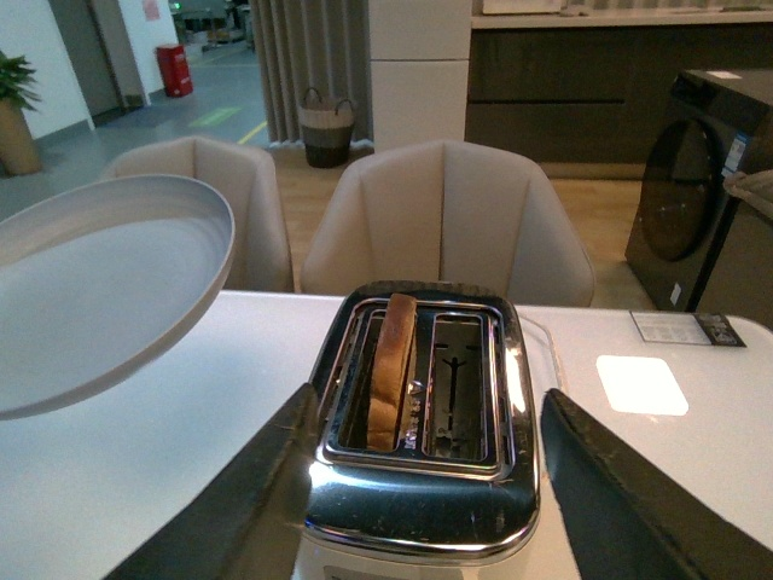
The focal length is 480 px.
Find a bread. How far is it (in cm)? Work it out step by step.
Pixel: (394, 364)
Endpoints: (372, 369), (406, 375)
Size in the image = sqrt((406 - 372)**2 + (375 - 369)**2) = 35 px
Physical size ~ 2.3 cm
Distance from the camera = focal length * physical size / size in the image = 480 * 2.3 / 35 = 31.5 cm
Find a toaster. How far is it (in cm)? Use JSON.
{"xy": [423, 485], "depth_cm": 26.7}
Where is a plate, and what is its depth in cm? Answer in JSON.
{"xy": [97, 290], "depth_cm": 32.5}
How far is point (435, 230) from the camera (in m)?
0.91
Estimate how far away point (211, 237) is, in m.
0.33
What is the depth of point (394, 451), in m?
0.29
